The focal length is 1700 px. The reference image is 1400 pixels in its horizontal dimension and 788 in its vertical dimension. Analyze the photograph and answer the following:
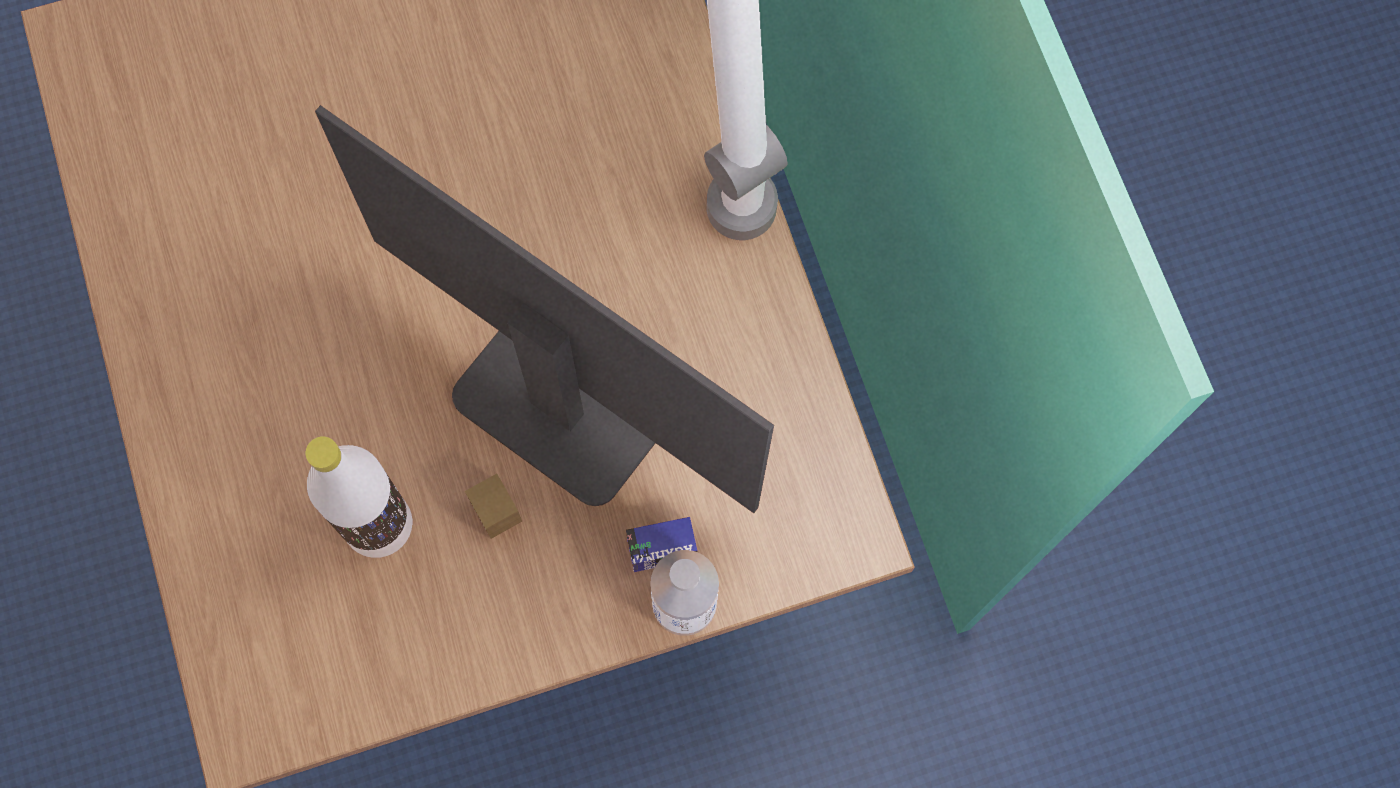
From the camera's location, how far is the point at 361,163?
159.3cm

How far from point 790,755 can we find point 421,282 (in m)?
0.989

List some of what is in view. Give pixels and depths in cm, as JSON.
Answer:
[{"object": "block", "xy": [493, 506], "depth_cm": 180.8}, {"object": "box", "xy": [659, 542], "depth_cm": 180.2}]

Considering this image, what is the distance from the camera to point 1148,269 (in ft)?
4.671

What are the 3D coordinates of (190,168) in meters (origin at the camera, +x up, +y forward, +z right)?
(0.262, 1.975, -0.593)

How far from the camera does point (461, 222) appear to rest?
1.537m

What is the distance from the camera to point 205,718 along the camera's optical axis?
1791 mm

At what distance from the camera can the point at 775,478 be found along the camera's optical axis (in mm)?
1874

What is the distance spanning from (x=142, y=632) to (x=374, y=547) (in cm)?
93.0

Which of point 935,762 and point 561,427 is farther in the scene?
point 935,762

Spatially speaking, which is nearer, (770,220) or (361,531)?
(361,531)

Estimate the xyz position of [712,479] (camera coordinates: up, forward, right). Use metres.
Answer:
(-0.088, 1.750, 0.013)

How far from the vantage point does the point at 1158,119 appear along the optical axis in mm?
2824

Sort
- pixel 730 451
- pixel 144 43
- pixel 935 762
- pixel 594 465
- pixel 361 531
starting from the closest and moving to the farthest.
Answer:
pixel 730 451 < pixel 361 531 < pixel 594 465 < pixel 144 43 < pixel 935 762

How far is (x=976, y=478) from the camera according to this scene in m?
2.166

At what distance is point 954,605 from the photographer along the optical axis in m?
2.527

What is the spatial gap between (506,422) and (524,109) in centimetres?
38.7

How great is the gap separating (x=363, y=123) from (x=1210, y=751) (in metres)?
1.528
